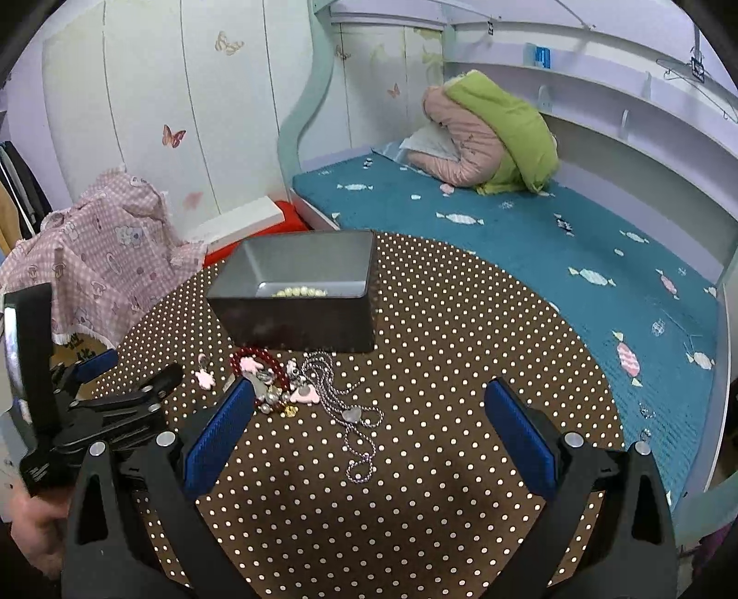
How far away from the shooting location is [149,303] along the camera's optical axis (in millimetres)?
822

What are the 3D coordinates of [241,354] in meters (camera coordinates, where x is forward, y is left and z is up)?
(0.245, 0.118, -0.051)

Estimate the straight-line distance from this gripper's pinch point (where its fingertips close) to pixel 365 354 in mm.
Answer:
116

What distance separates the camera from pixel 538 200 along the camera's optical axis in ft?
3.397

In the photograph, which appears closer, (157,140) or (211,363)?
(211,363)

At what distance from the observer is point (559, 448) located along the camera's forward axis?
0.199 ft

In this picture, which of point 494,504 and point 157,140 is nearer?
point 494,504

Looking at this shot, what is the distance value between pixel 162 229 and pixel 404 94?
148.6 cm

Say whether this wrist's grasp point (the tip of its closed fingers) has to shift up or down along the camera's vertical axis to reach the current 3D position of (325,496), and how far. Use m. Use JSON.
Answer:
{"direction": "down", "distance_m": 0.097}

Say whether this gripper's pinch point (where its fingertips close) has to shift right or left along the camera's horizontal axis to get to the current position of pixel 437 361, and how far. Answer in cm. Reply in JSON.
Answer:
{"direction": "right", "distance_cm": 5.7}

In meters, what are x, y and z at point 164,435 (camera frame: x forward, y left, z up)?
(0.062, 0.061, -0.040)

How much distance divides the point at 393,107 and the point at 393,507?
1785 mm

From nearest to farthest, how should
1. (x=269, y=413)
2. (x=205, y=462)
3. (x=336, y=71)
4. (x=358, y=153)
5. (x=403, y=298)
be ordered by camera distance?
(x=205, y=462) < (x=269, y=413) < (x=403, y=298) < (x=336, y=71) < (x=358, y=153)

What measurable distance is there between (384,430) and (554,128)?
1.595 meters

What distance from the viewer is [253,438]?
0.630ft

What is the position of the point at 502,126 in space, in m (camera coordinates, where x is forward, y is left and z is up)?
(0.904, -0.545, 0.708)

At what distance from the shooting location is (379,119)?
4.619 feet

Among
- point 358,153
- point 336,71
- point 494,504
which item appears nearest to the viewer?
point 494,504

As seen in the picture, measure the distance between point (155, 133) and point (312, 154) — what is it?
844 millimetres

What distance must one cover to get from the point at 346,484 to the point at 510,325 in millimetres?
201

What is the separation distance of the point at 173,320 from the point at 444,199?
103.5 cm

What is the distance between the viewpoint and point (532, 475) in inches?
2.47

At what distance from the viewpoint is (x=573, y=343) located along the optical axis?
0.223 m

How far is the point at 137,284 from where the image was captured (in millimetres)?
765

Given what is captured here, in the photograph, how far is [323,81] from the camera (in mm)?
1115

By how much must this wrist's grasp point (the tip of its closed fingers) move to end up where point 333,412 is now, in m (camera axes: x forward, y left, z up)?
(0.079, 0.028, -0.050)

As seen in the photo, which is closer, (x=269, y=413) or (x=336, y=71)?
(x=269, y=413)
